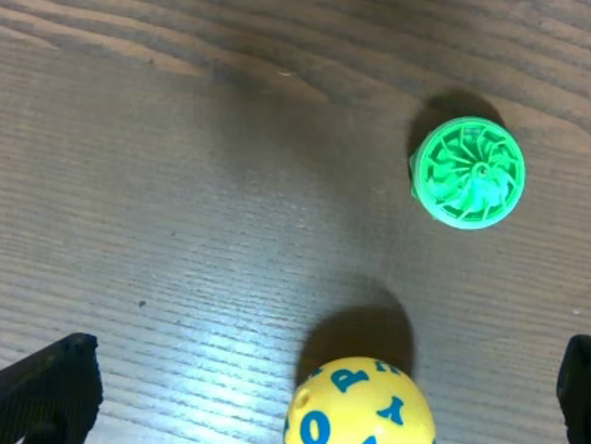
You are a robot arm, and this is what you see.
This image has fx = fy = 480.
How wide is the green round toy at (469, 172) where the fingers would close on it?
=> 5.1 cm
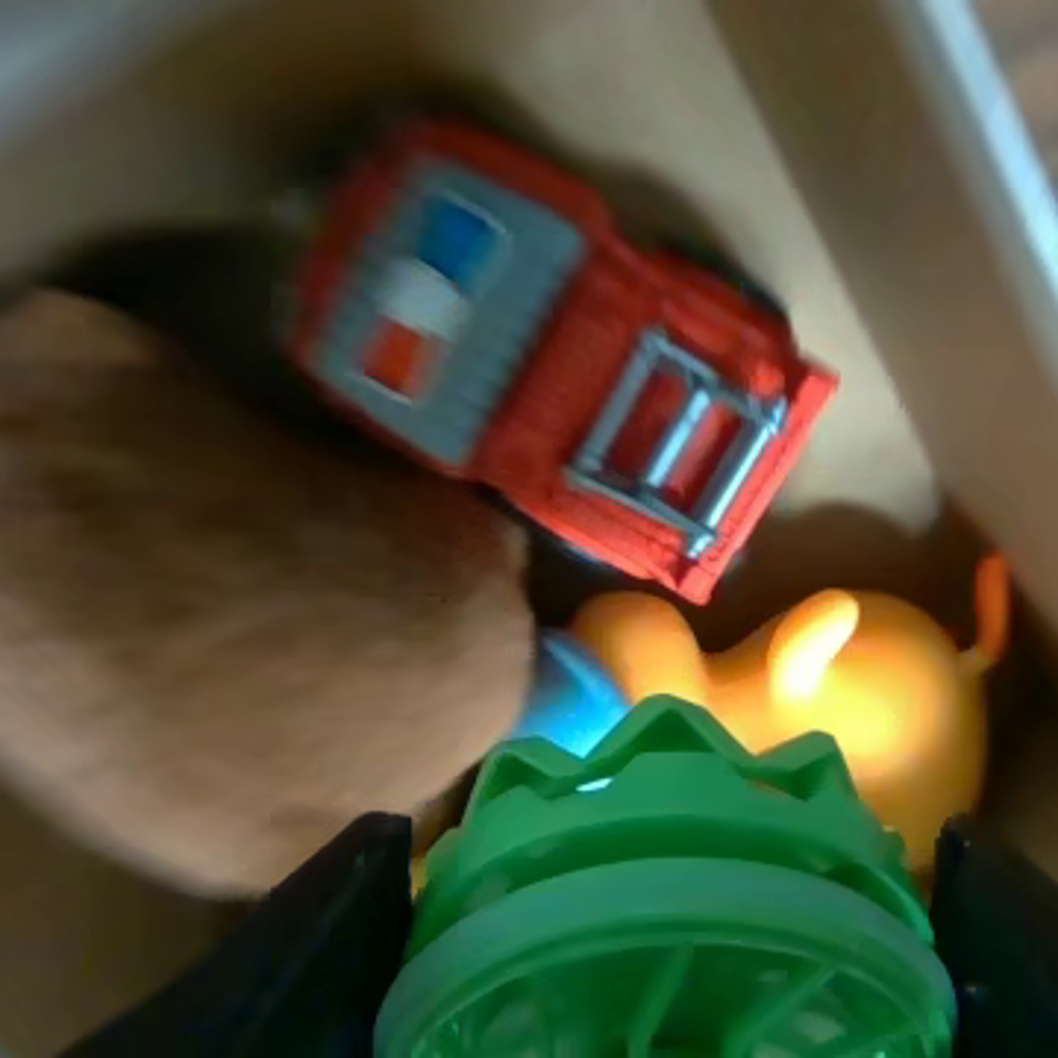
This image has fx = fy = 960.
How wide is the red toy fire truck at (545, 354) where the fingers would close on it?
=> 4.4 cm
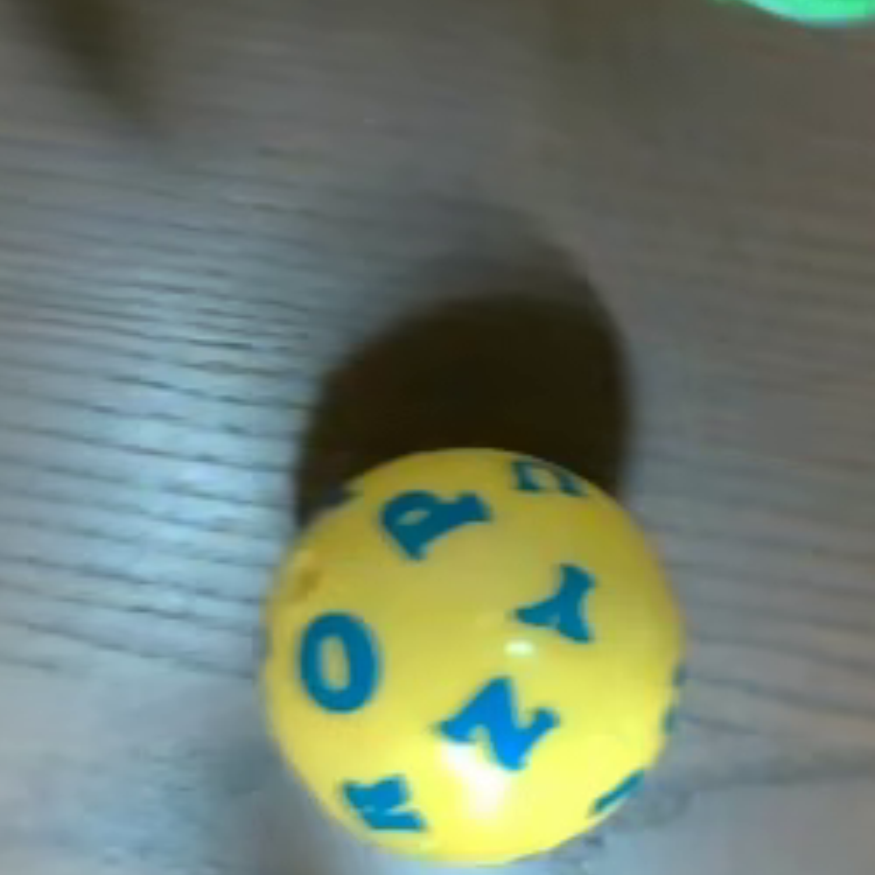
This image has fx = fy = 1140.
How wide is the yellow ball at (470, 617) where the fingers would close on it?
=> 6.0 cm
